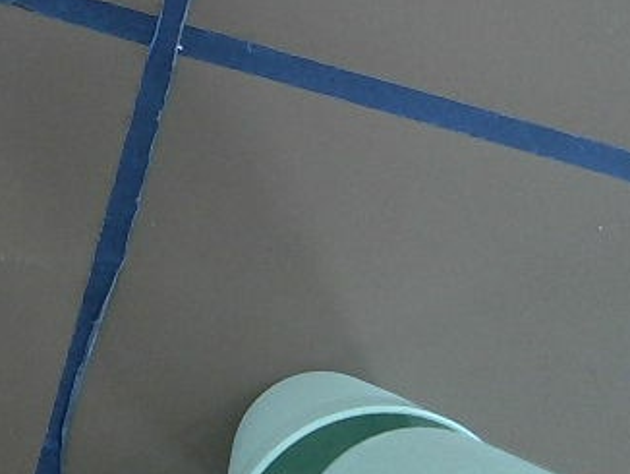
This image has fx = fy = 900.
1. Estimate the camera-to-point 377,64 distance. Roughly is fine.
about 29 centimeters
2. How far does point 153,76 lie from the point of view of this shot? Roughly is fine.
about 28 centimeters
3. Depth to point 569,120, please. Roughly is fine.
about 30 centimeters
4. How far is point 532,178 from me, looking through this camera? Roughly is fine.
about 30 centimeters
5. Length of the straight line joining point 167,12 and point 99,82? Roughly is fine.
about 3 centimeters
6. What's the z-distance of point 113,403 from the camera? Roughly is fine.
about 29 centimeters
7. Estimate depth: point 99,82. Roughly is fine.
about 28 centimeters
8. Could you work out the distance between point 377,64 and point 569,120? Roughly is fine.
about 7 centimeters
